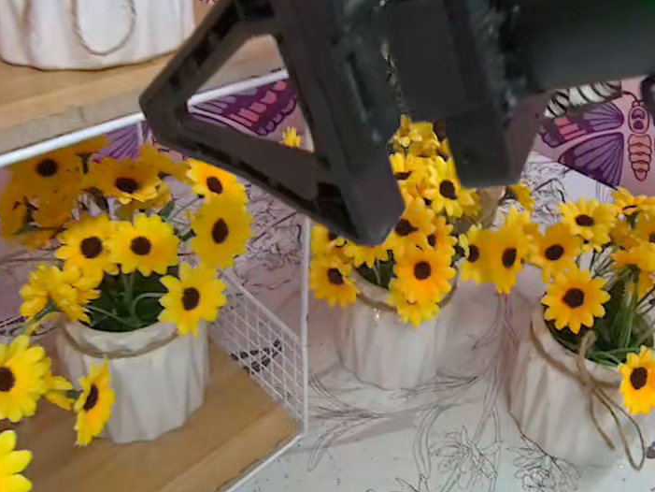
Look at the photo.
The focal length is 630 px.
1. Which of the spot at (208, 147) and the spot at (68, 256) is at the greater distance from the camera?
the spot at (68, 256)
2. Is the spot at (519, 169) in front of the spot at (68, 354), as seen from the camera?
yes
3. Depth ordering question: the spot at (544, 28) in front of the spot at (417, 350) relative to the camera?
yes
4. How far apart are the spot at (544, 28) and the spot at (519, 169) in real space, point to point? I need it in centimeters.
3.1cm
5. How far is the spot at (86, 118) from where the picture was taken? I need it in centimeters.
24.0cm
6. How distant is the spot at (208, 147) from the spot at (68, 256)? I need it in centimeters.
22.1cm
